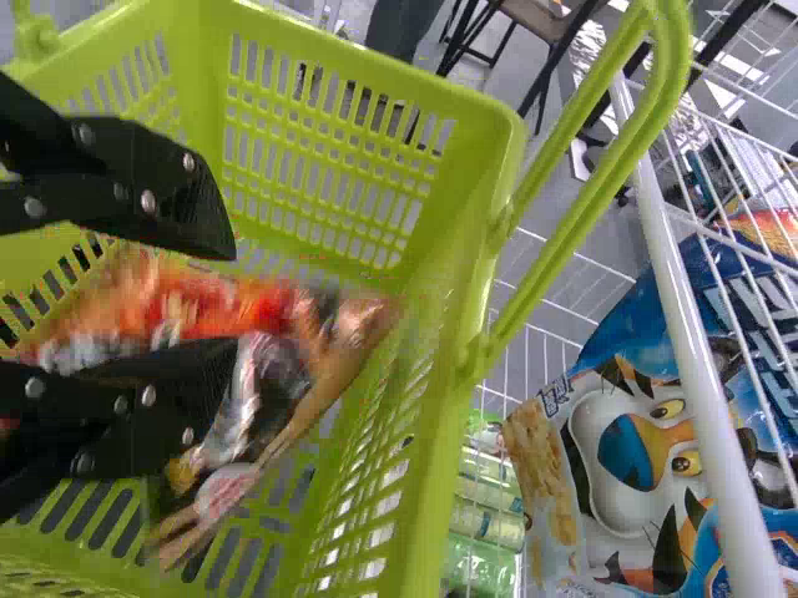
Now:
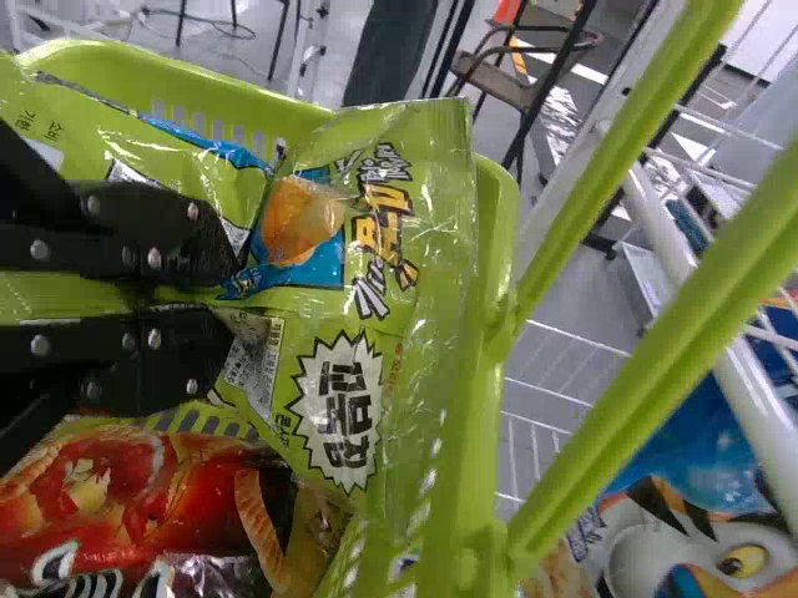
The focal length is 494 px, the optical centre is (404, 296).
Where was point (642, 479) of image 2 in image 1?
[608, 359]
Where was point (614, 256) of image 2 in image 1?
[625, 202]
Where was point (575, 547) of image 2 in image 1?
[548, 407]
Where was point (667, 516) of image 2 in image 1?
[621, 383]
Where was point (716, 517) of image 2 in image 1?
[656, 382]
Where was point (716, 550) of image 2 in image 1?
[651, 404]
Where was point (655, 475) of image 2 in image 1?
[617, 355]
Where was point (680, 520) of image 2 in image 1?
[629, 385]
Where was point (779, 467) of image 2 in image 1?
[668, 290]
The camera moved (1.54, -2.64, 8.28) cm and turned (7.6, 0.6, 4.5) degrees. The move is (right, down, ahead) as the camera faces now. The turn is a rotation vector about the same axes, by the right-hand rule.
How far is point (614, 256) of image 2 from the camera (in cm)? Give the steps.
In image 1: (625, 202)
Lens distortion: small
Without the rotation = (625, 202) rotated by (-7.6, -0.6, -4.5) degrees = (610, 252)
Parallax in x = 610 - 614 = -4 px, too small to triangulate
Depth by eye ≈ 227.9 cm
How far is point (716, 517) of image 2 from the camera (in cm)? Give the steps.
In image 1: (656, 382)
Lens distortion: small
Without the rotation = (656, 382) rotated by (-7.6, -0.6, -4.5) degrees = (666, 430)
Parallax in y = 430 - 517 = -87 px
Pixels from centre = 430 - 296 = 134 px
Depth = (focal length * move down - pixels from centre * move ahead) / parallax = (494 * (-2.64) - 134 * 8.28) / (-87) = (-1304.16 - 1109.52) / (-87) = -2413.68 / (-87) = 27.7 cm
